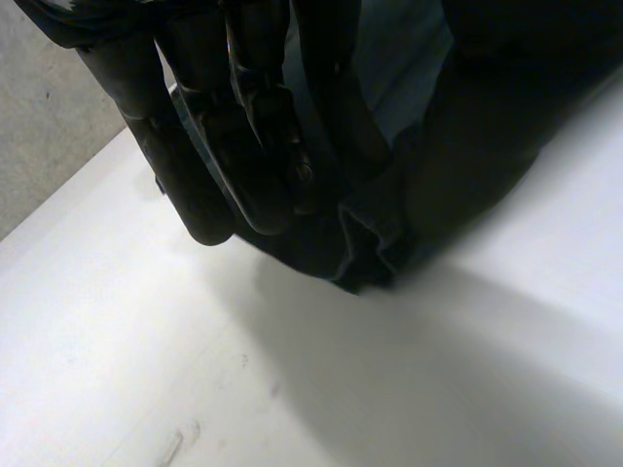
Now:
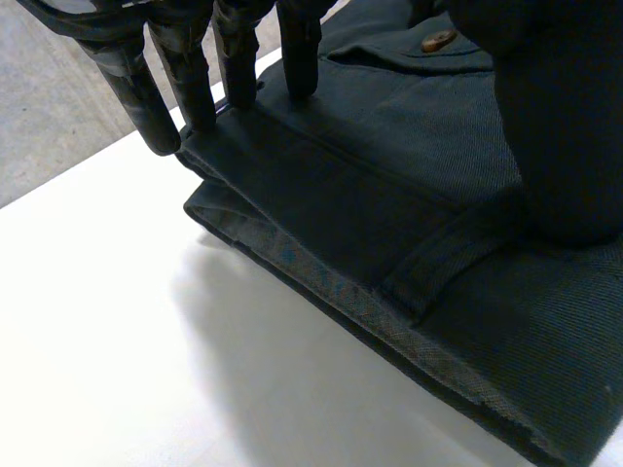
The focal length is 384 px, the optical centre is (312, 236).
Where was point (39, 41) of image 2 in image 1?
out of view
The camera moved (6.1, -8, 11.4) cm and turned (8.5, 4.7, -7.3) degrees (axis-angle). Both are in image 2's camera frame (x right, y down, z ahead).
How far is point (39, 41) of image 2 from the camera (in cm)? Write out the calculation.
In image 1: out of view, so can't triangulate
Depth ~ 47.5 cm
